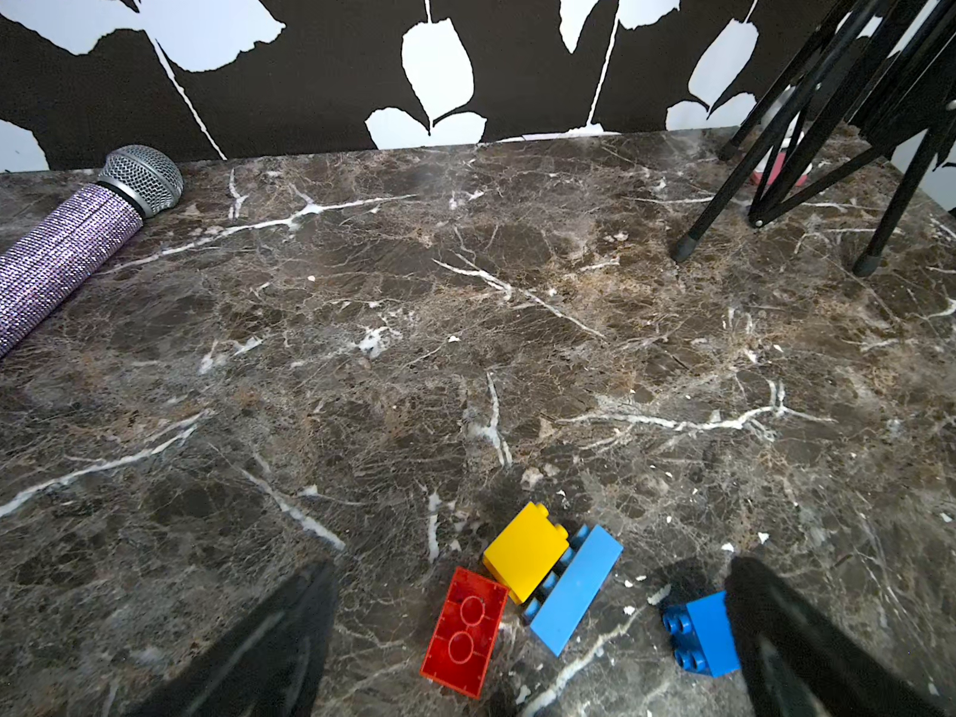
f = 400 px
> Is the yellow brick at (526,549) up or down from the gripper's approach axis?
Down
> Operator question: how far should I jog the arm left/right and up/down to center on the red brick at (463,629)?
0.032 metres left, then 0.132 metres down
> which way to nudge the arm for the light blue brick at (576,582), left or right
Right
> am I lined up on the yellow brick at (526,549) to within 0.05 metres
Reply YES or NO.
NO
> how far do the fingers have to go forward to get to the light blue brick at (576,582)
0.080 metres
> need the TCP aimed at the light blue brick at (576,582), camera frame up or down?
Down
